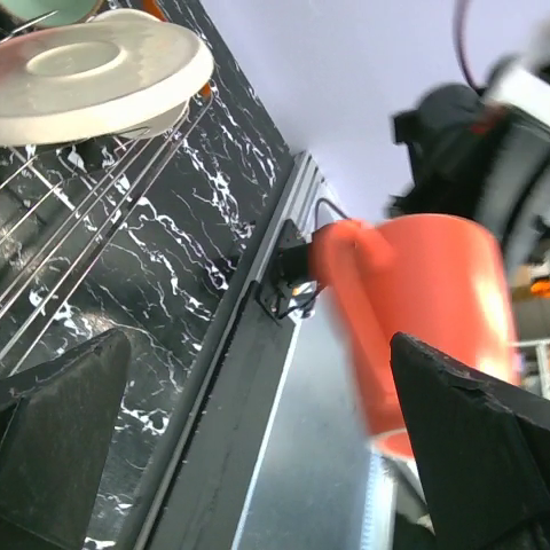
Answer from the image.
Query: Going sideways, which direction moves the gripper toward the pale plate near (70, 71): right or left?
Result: Left.
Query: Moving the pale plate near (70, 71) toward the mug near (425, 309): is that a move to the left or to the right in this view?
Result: Right.
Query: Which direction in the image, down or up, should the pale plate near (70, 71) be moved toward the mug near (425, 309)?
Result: Down.
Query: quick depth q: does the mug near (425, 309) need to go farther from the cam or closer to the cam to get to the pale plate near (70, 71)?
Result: Farther.
